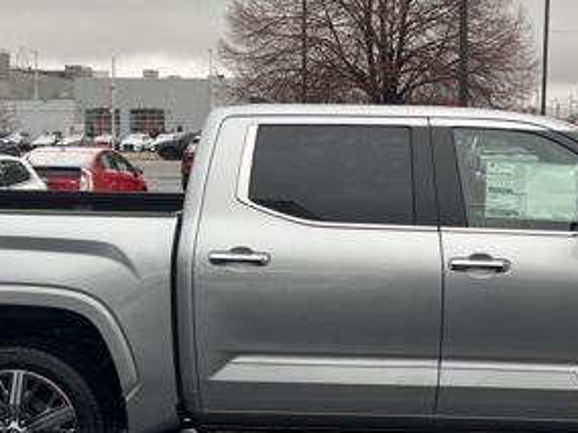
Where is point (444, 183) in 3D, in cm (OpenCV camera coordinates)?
(70, -15, 463)

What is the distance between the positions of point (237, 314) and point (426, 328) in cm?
82

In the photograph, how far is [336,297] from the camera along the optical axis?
178 inches

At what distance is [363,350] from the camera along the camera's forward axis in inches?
179

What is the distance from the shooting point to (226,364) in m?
4.62

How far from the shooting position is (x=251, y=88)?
42650 millimetres

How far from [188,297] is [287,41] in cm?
3857

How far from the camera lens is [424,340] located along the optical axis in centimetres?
450

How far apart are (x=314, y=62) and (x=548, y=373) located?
3833 centimetres

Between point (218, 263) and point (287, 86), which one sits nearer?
point (218, 263)

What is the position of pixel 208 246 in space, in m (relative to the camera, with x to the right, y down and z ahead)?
(-0.35, 0.13, 4.60)

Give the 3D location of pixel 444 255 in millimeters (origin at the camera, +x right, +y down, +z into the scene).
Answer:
(677, 170, 4478)

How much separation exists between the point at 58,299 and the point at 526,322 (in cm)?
204

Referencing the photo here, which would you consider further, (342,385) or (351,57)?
(351,57)

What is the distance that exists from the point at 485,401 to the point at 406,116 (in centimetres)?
134

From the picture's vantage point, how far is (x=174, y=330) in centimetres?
464

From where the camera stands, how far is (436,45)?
42.0 m

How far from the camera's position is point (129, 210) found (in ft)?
19.6

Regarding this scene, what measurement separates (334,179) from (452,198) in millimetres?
542

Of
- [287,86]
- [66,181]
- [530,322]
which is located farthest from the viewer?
[287,86]

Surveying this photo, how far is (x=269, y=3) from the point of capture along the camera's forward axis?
141ft

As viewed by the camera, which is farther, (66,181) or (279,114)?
(66,181)

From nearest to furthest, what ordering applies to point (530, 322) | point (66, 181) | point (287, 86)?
1. point (530, 322)
2. point (66, 181)
3. point (287, 86)
